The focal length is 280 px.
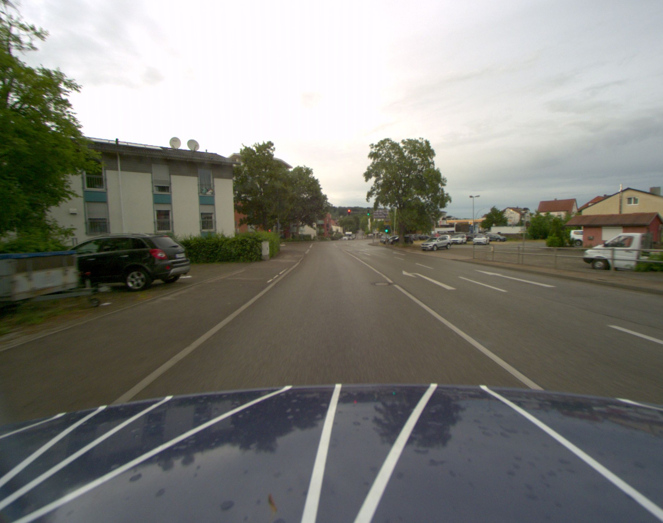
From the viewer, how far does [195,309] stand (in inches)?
269

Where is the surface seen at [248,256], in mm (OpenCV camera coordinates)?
(-5287, -330, 18264)

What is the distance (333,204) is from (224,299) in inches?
2168

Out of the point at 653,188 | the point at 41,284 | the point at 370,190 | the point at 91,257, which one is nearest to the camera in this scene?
the point at 41,284

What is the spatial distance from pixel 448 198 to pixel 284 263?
2705cm

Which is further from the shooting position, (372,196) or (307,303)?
(372,196)

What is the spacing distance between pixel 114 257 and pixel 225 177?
16112mm

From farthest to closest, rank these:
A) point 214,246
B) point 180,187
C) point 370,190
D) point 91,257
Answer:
point 370,190
point 180,187
point 214,246
point 91,257

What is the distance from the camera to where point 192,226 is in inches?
860

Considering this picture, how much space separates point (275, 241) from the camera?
22.1 meters

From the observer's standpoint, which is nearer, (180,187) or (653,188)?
(180,187)

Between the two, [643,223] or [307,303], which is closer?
[307,303]

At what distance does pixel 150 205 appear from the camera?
20.2m

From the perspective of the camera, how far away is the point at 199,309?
680 cm

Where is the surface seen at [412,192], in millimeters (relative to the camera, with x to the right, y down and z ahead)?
(10735, -9165, 36690)

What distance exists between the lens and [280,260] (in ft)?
64.3

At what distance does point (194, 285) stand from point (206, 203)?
14438 millimetres

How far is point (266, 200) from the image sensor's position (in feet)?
92.3

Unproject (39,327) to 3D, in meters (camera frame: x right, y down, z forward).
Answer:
(-5.42, 1.21, 5.48)

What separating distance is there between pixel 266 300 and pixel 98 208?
1774 centimetres

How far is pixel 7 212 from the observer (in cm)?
1047

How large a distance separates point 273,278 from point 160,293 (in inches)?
156

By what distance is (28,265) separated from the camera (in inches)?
232
